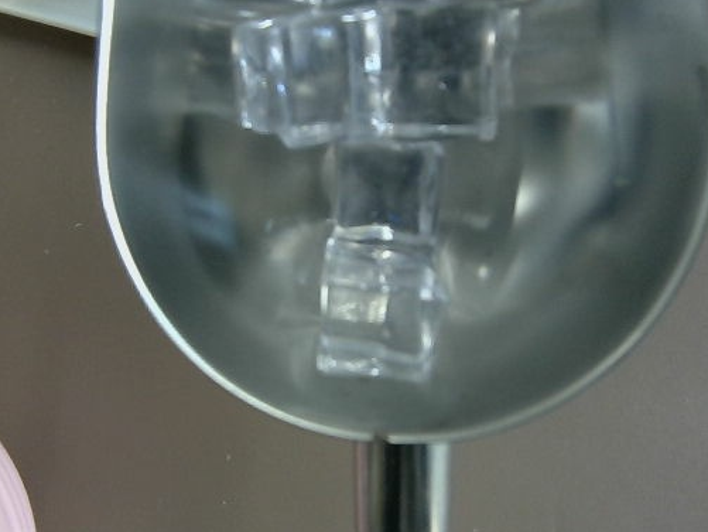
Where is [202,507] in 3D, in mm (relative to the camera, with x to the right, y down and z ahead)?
(-72, 115, 309)

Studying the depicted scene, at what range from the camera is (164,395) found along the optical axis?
30.9 cm

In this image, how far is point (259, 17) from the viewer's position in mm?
156

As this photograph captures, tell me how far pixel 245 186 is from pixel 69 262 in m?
0.19

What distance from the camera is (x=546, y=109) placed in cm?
16.8

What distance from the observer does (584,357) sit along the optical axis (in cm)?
13.9

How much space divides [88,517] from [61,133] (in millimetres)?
182

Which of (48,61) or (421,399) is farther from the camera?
(48,61)

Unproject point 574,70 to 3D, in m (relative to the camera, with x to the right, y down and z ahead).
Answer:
(0.056, -0.050, 0.167)

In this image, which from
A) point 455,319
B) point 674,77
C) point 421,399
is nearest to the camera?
point 421,399

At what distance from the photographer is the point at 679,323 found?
32.8cm

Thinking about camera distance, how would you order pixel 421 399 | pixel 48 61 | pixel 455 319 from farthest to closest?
pixel 48 61 → pixel 455 319 → pixel 421 399

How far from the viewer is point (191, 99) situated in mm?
150

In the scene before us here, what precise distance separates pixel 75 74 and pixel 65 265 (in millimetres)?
91

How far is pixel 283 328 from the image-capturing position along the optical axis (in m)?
0.14

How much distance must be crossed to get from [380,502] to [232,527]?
23.1 cm

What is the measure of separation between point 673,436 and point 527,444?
7.4 centimetres

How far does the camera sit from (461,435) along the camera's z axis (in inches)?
4.43

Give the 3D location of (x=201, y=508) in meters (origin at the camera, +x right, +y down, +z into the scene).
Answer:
(-0.073, 0.115, 0.309)

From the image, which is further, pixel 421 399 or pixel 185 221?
pixel 185 221

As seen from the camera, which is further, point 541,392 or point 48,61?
point 48,61

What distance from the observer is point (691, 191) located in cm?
18.3

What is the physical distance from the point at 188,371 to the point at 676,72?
0.770ft
